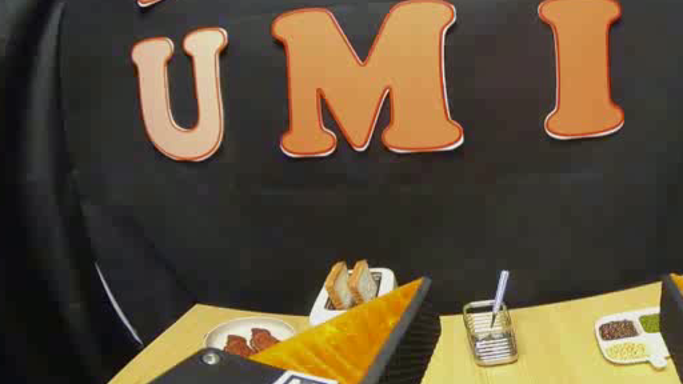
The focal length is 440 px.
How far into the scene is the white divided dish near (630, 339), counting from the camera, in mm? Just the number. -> 557
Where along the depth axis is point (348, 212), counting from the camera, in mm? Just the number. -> 851
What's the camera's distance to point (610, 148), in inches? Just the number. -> 26.1
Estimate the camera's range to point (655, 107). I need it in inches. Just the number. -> 24.2
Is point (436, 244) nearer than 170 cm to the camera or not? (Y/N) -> Y
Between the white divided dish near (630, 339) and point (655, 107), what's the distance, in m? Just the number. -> 0.485
